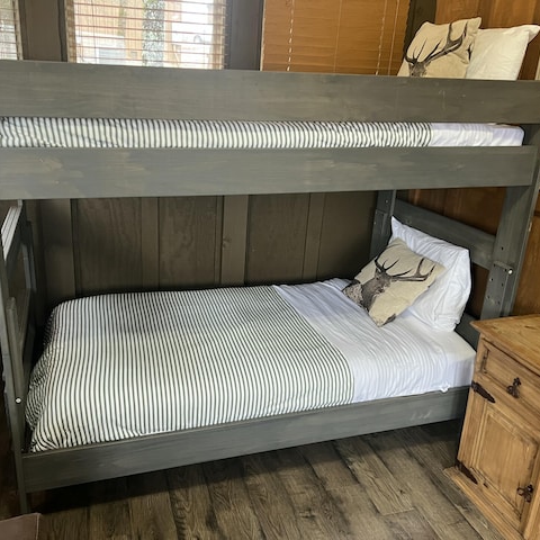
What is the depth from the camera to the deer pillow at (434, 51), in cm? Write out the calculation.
Edges: (397, 75), (480, 18)
True span across the line of sight ≈ 41.4 cm
Apparent span = sqrt((480 - 397)^2 + (75 - 18)^2) = 101 px
Focal length ≈ 560 px
Distance = focal length * true span / apparent span = 560 * 41.4 / 101 = 229.5 cm
